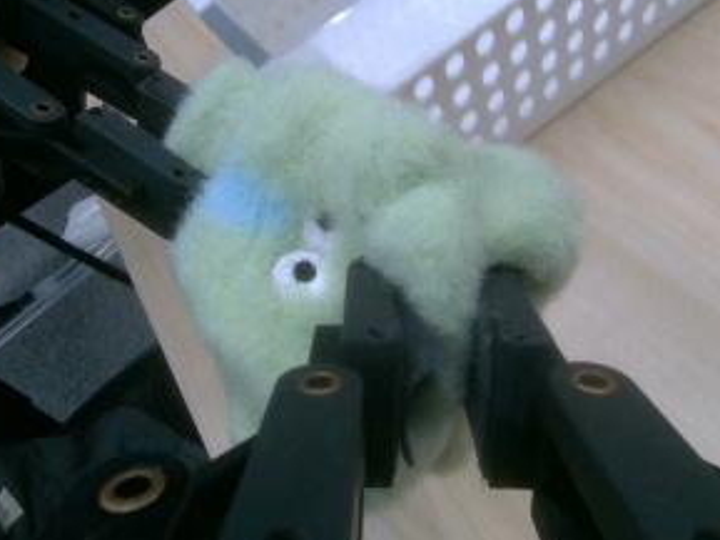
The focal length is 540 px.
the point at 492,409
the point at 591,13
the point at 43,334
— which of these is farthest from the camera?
the point at 43,334

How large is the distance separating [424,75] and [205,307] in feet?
0.444

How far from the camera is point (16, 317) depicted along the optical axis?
53.52 inches

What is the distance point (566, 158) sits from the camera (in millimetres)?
247

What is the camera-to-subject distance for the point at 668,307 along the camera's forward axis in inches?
7.79

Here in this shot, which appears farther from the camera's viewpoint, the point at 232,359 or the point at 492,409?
the point at 232,359

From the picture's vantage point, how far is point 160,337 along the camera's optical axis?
0.286 metres

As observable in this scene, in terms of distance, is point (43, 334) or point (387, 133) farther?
point (43, 334)

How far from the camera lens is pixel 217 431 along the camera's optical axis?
0.243 metres

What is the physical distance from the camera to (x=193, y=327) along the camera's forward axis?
0.921 ft

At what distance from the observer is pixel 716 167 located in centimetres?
21.8

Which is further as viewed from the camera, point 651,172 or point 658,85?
point 658,85

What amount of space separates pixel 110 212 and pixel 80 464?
16.9cm

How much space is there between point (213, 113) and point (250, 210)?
0.169 feet

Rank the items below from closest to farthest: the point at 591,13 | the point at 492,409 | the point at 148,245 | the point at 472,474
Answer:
the point at 492,409 → the point at 472,474 → the point at 591,13 → the point at 148,245

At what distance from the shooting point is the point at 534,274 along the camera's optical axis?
0.305ft

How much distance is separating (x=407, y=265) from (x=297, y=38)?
0.335 meters

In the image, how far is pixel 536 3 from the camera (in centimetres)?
20.2

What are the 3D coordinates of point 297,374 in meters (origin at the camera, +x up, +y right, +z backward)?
(-0.013, -0.008, -0.070)

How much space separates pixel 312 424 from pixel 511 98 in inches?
8.09

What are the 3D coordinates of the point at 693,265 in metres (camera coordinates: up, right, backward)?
(0.002, 0.127, -0.202)

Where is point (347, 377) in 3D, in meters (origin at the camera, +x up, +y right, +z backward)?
(-0.014, -0.002, -0.069)
